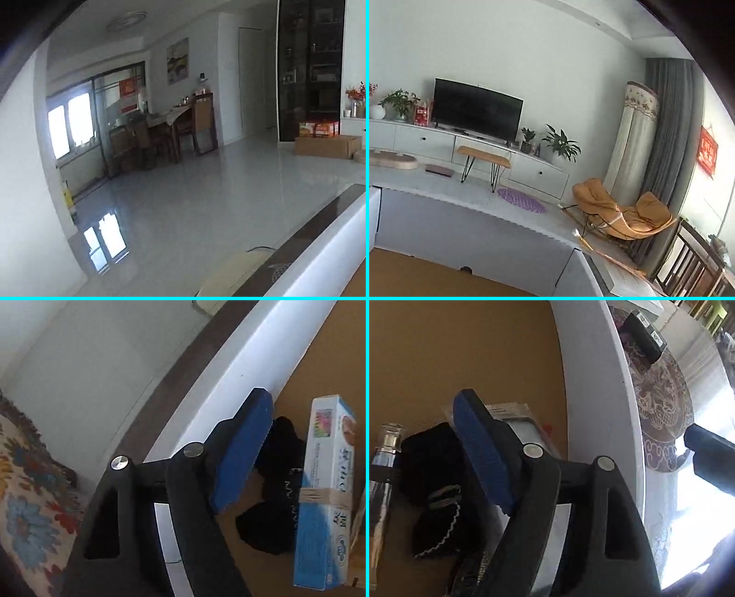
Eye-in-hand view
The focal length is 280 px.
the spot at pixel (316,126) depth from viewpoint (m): 2.47
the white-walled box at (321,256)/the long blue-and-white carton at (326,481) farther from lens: white-walled box
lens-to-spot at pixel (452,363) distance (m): 0.28
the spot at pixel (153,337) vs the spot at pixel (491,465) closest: spot at pixel (491,465)
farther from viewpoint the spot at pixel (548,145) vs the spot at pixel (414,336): spot at pixel (548,145)
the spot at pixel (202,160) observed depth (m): 2.88
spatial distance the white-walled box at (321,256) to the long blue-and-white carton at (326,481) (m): 0.18
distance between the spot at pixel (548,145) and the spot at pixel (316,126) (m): 2.44
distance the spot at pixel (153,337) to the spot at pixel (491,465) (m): 1.37
